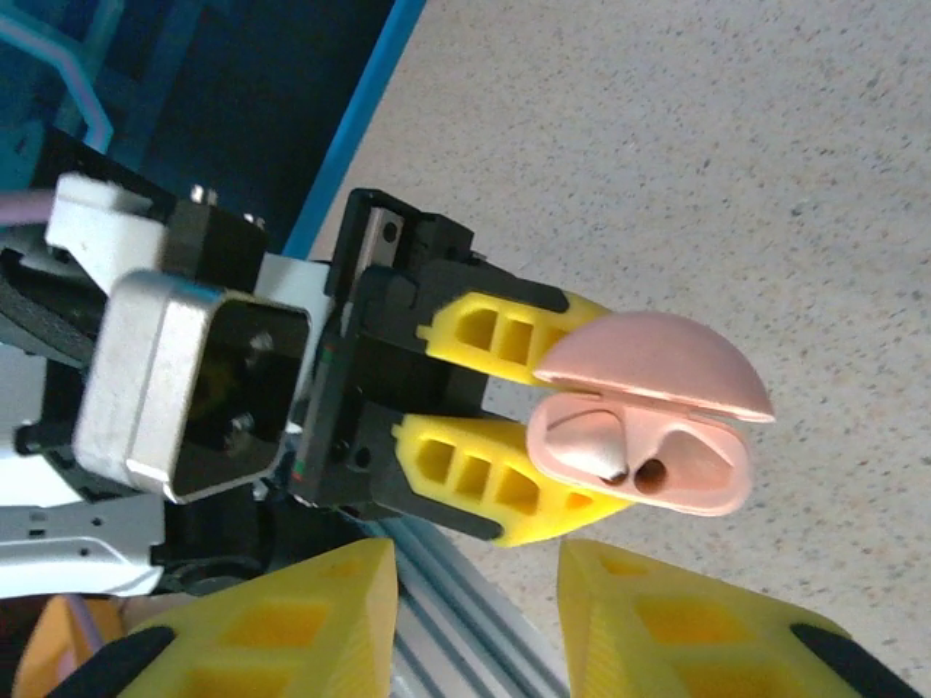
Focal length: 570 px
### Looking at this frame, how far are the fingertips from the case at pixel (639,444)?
4.7 cm.

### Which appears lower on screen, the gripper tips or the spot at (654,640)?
The spot at (654,640).

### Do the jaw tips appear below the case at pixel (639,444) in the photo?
Yes.

